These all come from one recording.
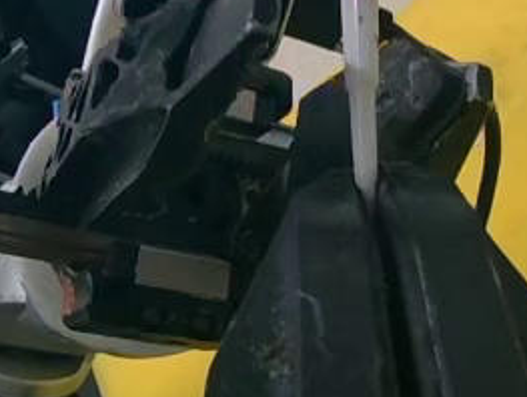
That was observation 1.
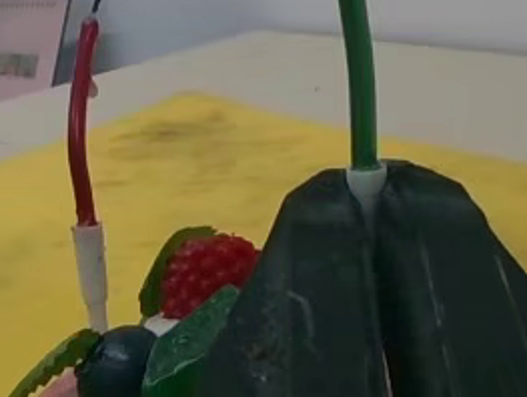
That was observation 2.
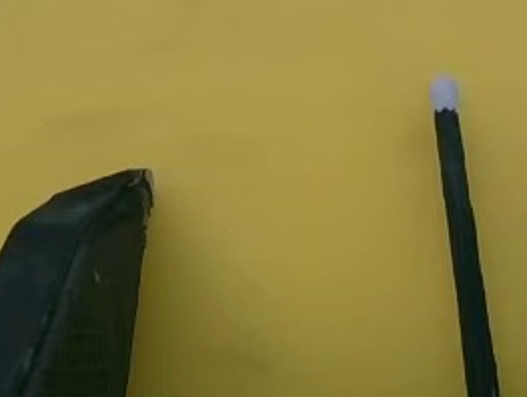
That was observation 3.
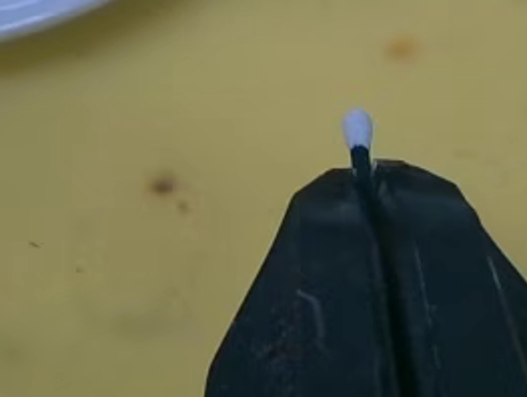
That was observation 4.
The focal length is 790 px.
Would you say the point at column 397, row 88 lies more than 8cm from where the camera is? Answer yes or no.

Yes

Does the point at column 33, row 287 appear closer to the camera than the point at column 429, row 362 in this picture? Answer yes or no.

No

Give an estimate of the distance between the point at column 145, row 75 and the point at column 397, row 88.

5.0cm

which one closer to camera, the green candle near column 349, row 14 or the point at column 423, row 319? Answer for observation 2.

The point at column 423, row 319

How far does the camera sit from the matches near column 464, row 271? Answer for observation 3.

10.0cm

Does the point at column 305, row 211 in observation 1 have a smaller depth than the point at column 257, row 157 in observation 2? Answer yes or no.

Yes

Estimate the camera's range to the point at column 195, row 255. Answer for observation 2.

14.6cm

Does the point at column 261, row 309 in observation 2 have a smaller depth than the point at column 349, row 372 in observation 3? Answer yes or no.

Yes

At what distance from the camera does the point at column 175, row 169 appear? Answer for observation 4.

14.0cm

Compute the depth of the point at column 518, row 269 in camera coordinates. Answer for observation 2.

7.3cm

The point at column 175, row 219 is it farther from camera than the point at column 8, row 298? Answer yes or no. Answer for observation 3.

Yes

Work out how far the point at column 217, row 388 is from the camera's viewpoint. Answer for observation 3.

9.5cm

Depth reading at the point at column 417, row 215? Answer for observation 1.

7.8cm

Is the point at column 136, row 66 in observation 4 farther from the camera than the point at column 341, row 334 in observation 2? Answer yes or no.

Yes

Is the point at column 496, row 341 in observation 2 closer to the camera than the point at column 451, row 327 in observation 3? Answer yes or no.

Yes

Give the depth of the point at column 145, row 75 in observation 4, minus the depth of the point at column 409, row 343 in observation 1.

8.9cm

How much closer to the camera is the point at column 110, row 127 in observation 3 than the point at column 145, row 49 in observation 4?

4.4cm

